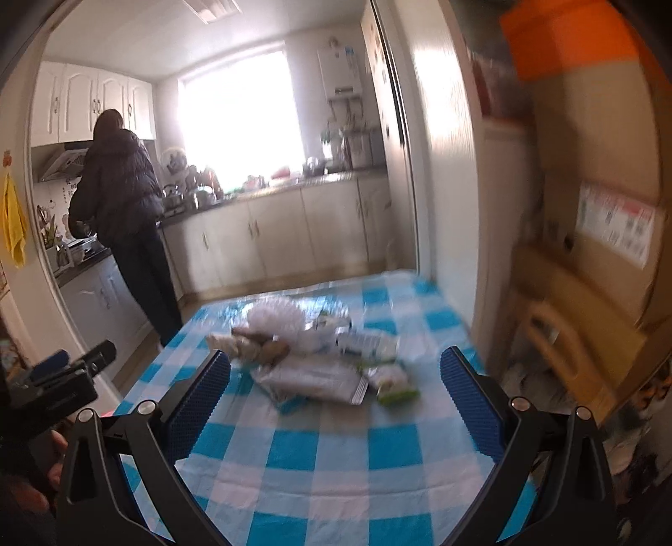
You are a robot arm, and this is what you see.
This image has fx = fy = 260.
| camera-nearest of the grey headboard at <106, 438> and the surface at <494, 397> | Can't see any grey headboard. |
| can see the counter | Yes. |
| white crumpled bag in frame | Yes. |
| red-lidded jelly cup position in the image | Red-lidded jelly cup not visible. |
